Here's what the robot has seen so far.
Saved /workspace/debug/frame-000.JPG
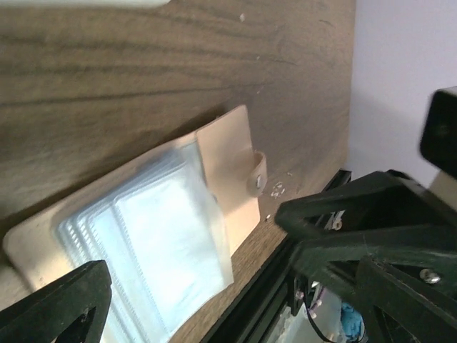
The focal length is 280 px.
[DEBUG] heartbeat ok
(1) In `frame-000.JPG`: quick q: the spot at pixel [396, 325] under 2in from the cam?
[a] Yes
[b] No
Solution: b
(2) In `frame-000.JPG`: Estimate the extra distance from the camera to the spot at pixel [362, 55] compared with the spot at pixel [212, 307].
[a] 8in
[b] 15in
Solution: b
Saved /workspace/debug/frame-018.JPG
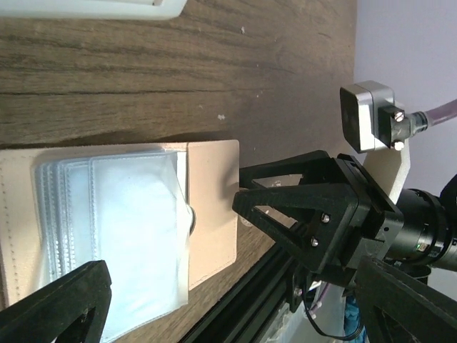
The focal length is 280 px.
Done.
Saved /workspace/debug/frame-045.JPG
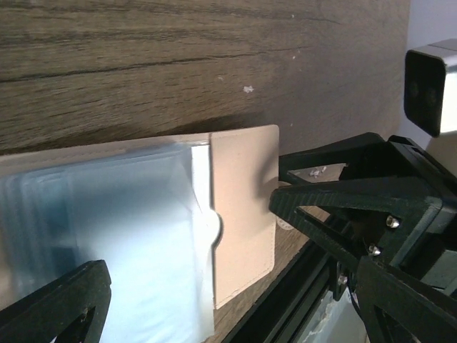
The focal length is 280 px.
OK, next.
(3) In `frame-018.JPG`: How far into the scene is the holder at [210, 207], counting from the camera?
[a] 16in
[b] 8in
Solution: b
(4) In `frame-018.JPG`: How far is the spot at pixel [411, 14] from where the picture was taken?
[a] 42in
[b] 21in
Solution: b
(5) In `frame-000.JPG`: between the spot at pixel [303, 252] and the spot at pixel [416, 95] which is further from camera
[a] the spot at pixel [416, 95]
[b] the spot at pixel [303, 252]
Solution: a
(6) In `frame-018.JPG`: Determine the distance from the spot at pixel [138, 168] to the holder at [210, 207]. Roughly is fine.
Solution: 3in
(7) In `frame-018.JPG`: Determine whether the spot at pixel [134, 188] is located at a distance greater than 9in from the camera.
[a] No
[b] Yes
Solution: a
